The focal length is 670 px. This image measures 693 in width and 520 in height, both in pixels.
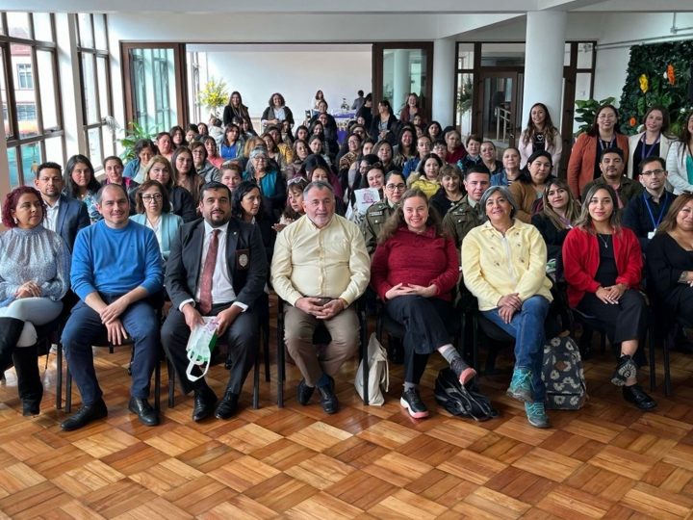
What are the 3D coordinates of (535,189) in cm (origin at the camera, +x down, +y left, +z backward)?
(-50, -135, -479)

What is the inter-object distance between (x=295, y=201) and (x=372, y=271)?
1142 millimetres

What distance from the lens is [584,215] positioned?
12.5 feet

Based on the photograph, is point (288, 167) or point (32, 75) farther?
point (32, 75)

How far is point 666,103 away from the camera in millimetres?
10633

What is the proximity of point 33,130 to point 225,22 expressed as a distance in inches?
193

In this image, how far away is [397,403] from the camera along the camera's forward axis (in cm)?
363

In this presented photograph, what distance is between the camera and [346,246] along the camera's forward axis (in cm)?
371

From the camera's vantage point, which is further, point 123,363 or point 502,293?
point 123,363

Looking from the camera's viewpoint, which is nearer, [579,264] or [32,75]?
[579,264]

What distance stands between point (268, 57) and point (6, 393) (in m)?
20.0

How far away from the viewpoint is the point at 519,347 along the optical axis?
3.39 meters

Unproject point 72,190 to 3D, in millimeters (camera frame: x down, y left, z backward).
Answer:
(-493, 1937, -4758)

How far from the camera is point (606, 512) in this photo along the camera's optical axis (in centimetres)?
262

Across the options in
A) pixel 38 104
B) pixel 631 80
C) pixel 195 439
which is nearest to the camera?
pixel 195 439

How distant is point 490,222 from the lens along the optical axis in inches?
149

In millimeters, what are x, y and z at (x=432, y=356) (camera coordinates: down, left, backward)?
(625, -557, -4348)

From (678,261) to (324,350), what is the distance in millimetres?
2033

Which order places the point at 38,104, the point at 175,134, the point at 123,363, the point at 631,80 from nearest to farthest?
the point at 123,363
the point at 175,134
the point at 38,104
the point at 631,80

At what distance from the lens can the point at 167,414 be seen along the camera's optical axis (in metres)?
3.53

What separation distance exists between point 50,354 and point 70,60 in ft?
22.6

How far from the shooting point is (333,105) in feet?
75.4

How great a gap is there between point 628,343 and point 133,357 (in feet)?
8.55
